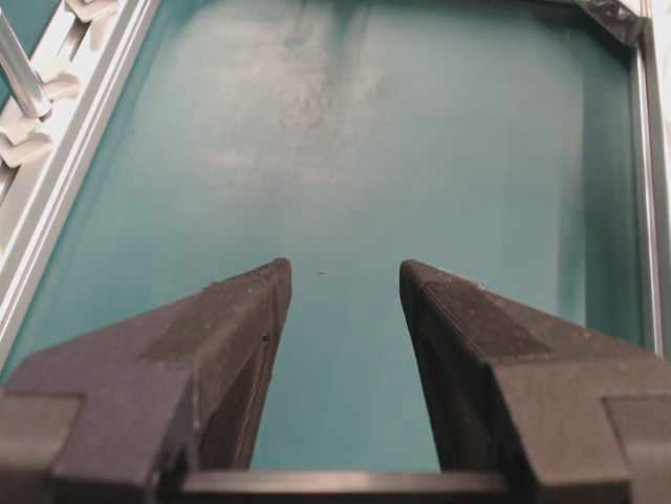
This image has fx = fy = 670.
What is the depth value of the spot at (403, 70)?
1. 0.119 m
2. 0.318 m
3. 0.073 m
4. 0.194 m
2
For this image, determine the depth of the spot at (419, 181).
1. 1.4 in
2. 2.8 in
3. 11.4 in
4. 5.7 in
3
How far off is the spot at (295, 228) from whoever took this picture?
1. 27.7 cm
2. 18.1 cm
1
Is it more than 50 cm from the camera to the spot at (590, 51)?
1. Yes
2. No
2
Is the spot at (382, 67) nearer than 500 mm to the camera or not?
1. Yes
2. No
1
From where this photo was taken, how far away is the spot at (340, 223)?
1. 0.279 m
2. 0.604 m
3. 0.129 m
1
